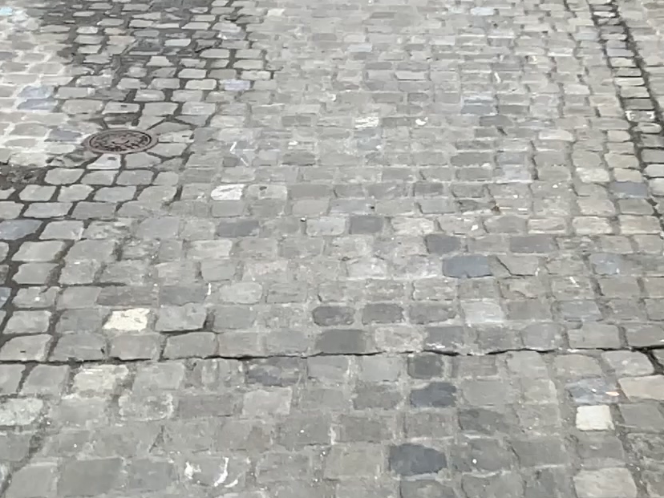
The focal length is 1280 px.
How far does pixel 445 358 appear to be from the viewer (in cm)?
252

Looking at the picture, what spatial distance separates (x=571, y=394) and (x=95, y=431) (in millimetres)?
859

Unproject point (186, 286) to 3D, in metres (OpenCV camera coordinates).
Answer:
(-0.31, 0.08, 2.80)

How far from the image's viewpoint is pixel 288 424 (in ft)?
7.68

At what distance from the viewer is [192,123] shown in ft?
12.0

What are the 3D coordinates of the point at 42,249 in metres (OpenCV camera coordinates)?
(-0.65, 0.00, 2.97)

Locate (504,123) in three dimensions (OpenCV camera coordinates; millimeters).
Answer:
(493, -356, 3617)

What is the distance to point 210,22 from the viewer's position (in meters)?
4.51

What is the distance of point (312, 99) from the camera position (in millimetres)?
3807

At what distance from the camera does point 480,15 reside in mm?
4588

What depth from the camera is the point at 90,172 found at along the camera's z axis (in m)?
3.35

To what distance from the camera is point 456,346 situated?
2.55 metres

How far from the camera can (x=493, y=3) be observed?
4728mm
